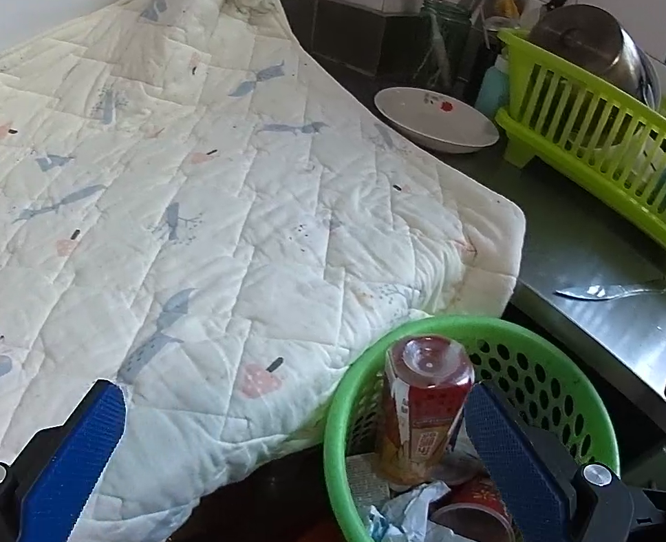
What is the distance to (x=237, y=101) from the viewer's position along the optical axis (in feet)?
1.706

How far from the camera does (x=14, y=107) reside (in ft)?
1.330

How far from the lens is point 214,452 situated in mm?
238

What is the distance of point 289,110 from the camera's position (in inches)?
20.49

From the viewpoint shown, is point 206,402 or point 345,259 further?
point 345,259

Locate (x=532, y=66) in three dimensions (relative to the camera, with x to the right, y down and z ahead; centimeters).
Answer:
(26.5, -26.1, 46.2)

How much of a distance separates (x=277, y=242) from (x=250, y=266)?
1.41 inches

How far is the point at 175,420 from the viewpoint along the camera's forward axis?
238 millimetres

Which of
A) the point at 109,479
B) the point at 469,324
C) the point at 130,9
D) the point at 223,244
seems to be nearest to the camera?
the point at 109,479

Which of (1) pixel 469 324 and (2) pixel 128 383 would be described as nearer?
(2) pixel 128 383

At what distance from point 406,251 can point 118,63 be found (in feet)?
1.432

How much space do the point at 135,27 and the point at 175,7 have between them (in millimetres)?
65

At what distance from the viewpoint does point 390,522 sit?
33.9cm

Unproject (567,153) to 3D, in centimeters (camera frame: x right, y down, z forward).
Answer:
(31.4, -15.3, 48.7)

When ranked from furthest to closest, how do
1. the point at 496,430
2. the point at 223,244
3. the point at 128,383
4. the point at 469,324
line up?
the point at 469,324
the point at 223,244
the point at 128,383
the point at 496,430

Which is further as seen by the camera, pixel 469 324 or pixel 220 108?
pixel 220 108

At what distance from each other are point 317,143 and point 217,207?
0.165 metres

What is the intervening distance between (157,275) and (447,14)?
662 millimetres

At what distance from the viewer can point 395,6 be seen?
0.673 meters

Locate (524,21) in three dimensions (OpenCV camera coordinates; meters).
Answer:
(0.385, -0.478, 0.663)

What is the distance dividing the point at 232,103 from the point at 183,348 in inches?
14.54

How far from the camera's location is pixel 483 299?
0.394 meters

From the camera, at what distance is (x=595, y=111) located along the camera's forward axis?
1.427 feet
